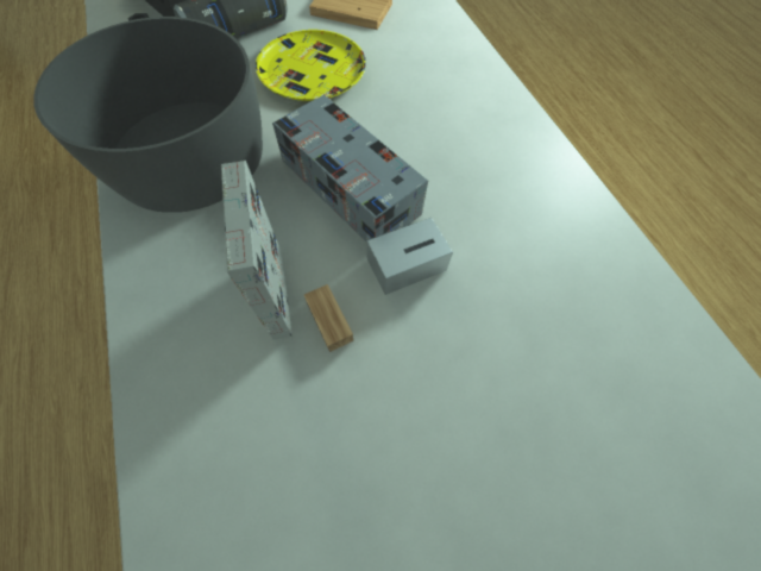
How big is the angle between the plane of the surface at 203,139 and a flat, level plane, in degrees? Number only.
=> 89
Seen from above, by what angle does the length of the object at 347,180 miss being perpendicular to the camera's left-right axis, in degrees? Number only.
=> 44
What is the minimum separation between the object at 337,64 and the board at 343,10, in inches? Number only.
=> 1.7
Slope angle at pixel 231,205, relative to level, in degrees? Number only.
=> 1
